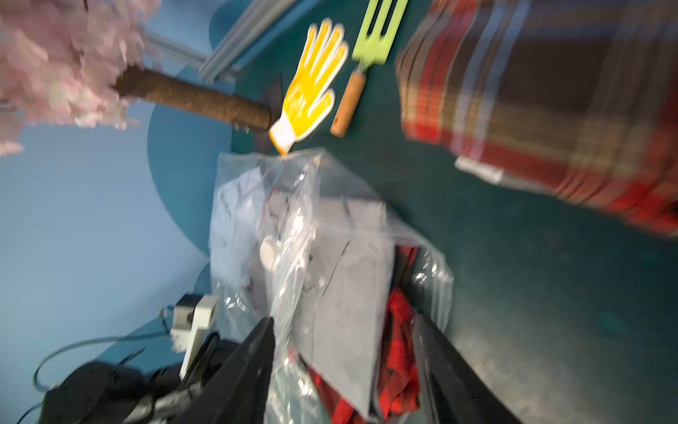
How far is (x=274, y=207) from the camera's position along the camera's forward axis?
0.448m

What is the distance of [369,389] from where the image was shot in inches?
9.99

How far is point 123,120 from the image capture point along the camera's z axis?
396 mm

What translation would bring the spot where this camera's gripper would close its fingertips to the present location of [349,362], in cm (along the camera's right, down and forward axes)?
(1.2, 12.5, 18.4)

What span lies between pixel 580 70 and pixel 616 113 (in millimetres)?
28

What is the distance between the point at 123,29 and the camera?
318 mm

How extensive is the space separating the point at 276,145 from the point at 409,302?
1.245 feet

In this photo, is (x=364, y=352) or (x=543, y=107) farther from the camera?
(x=364, y=352)

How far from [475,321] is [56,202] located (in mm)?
864

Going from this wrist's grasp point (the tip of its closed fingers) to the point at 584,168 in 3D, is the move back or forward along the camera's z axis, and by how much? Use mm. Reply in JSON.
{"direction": "forward", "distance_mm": 38}

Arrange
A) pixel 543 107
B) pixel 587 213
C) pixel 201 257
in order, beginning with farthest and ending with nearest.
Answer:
1. pixel 201 257
2. pixel 587 213
3. pixel 543 107

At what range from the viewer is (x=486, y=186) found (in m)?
0.218

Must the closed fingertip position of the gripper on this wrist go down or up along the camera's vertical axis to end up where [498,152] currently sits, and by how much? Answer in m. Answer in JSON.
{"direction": "up", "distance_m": 0.082}

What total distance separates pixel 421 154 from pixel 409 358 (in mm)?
200

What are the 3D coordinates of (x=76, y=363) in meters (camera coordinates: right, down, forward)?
(-0.672, 0.387, 0.610)

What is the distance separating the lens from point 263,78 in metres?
0.580

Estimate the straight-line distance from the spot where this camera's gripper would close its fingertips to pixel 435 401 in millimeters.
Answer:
39

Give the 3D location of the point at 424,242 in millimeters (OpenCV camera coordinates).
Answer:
(92, 40, 254)

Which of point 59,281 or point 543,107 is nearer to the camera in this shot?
point 543,107

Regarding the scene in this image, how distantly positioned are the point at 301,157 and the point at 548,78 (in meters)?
0.343

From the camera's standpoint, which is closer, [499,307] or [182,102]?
[499,307]

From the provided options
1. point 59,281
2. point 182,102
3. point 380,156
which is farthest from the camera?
point 59,281

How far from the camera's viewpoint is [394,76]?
29.9cm

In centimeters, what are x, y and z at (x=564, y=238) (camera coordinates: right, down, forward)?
(17.1, 2.5, 17.9)

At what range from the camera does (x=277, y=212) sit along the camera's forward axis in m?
0.436

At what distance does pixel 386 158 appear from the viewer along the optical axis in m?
0.300

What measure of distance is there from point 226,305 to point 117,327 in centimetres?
35.5
